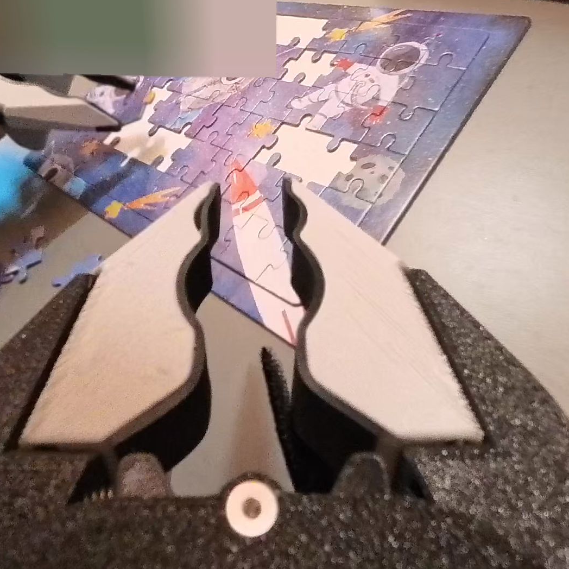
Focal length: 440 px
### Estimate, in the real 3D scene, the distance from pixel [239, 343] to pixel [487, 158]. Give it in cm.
It comes to 14.1 cm.

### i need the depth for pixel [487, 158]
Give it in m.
0.200 m or so.

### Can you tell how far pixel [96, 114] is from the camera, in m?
Somewhere near 0.250 m.

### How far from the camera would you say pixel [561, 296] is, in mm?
Close to 167 mm.

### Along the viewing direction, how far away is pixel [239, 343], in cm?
Maybe 20.1 cm.

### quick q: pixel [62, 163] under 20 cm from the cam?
no

